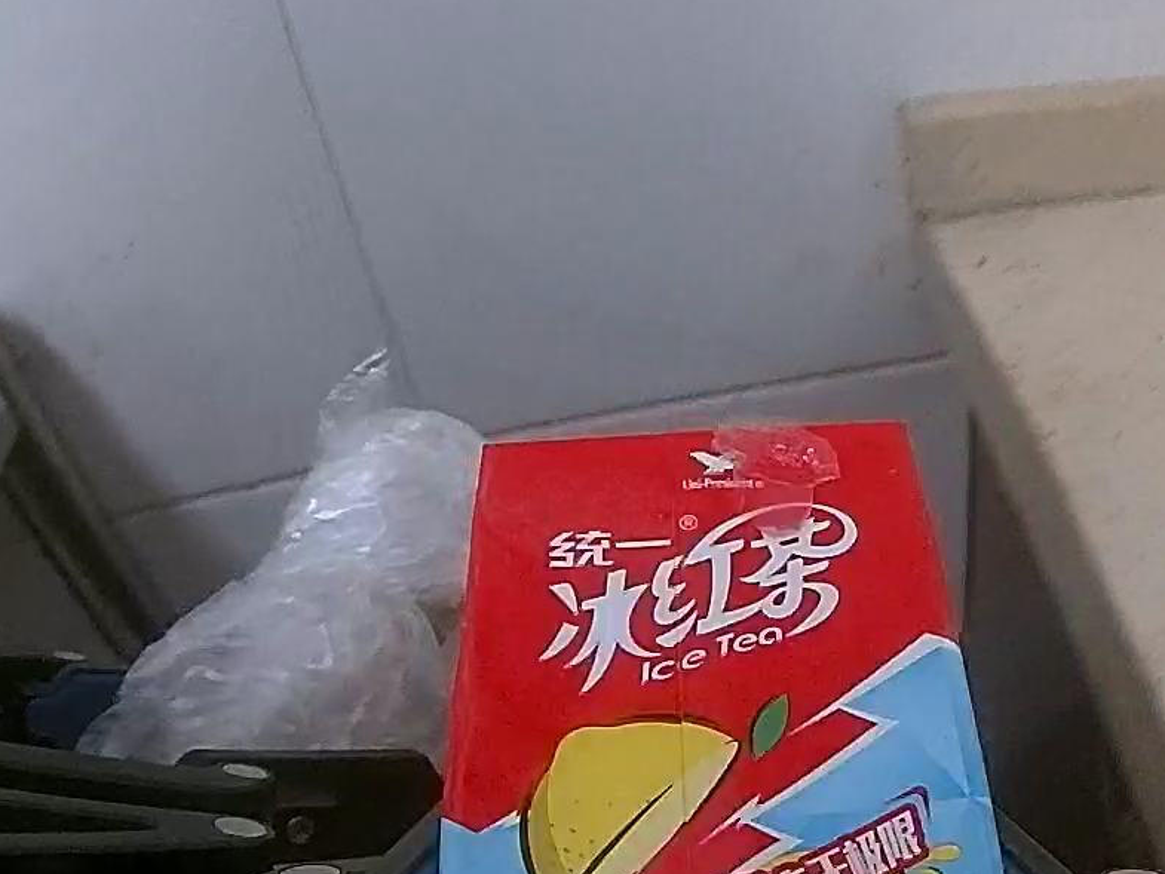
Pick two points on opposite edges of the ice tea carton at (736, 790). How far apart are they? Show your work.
True span ~ 6.0 cm
Endpoints: (443, 804), (985, 780)
Span in the image = sqrt((985 - 443)**2 + (804 - 780)**2) = 543 px
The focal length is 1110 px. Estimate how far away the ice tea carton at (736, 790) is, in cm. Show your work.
Distance from the camera = focal length * true span / span in the image = 1110 * 6.0 / 543 = 12.3 cm
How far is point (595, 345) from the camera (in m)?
0.431
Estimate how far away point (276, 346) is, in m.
0.413
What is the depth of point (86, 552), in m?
0.434
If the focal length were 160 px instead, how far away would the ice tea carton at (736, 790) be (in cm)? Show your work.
Distance from the camera = focal length * true span / span in the image = 160 * 6.0 / 543 = 1.8 cm
